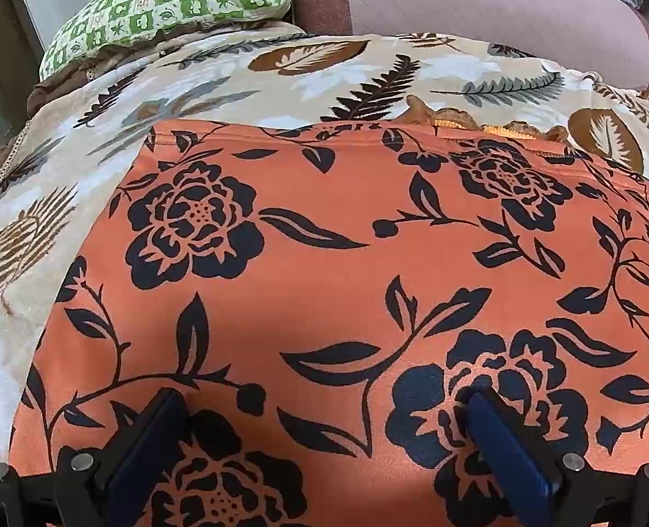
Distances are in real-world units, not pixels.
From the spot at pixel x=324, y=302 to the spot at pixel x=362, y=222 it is 4.5 centimeters.
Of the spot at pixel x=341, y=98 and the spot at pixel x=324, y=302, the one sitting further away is the spot at pixel x=341, y=98.
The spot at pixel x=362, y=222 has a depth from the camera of 15.0 centimeters.
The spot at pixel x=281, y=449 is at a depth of 9.4 centimeters.
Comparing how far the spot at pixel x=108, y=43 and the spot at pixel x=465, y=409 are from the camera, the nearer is the spot at pixel x=465, y=409.
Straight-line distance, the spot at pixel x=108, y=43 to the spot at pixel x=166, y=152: 44.6 centimeters.
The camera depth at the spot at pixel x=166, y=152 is 19.5 centimeters.
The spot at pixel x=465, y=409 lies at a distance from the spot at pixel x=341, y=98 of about 27.9 centimeters.
